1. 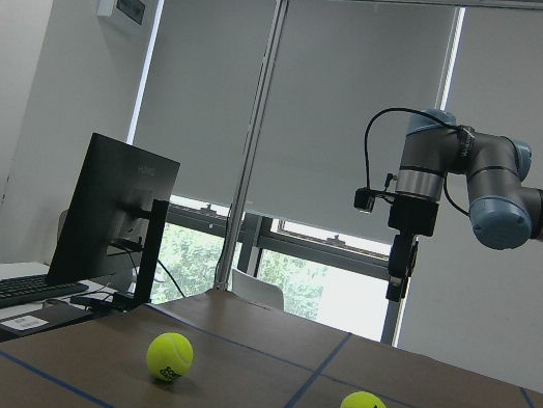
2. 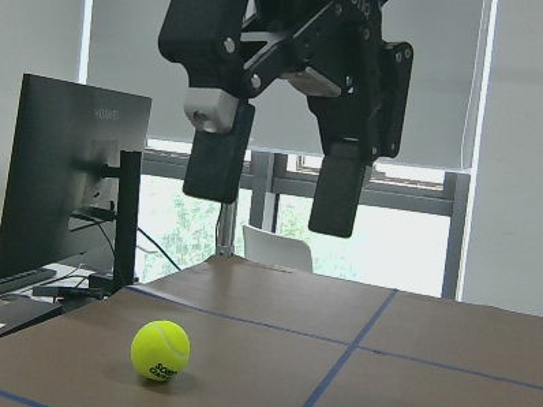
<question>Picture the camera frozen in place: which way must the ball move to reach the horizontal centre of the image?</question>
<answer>right</answer>
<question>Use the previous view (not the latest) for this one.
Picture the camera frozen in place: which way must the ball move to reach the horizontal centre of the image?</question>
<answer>right</answer>
